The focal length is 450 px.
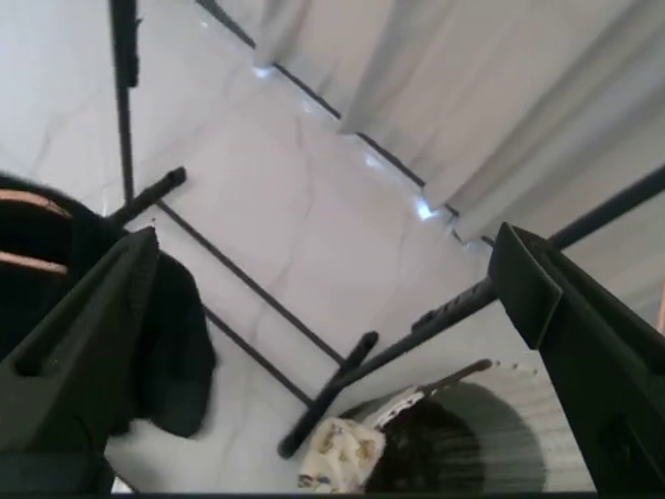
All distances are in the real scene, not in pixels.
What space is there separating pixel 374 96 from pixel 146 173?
75.5cm

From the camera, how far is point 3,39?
1.280 metres

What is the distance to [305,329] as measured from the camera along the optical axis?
119.4 cm

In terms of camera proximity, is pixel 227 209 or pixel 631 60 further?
pixel 227 209

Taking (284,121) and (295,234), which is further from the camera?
(284,121)

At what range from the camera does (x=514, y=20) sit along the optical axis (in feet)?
3.753

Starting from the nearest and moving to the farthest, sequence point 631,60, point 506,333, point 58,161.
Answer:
point 631,60 → point 58,161 → point 506,333

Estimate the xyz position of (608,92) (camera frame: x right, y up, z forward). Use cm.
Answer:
(62.3, 35.7, 107.4)

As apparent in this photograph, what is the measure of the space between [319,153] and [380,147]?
8.93 inches

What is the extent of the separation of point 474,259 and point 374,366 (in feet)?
2.497

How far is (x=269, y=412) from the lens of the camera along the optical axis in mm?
1067

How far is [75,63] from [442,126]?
3.829 ft

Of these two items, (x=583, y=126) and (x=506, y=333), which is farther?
(x=506, y=333)

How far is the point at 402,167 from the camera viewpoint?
5.203ft

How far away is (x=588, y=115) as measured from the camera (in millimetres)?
1121

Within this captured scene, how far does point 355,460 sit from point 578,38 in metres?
1.038

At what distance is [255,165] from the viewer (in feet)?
4.590

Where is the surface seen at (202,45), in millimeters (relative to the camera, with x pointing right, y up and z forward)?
(-462, 726, 1563)

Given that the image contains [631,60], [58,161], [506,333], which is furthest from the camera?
[506,333]

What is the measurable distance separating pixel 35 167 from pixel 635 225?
5.270ft

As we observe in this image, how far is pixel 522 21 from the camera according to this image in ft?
3.715

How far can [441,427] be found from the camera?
43.15 inches

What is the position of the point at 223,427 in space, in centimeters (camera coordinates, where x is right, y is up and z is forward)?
(-25.1, -41.0, 101.4)
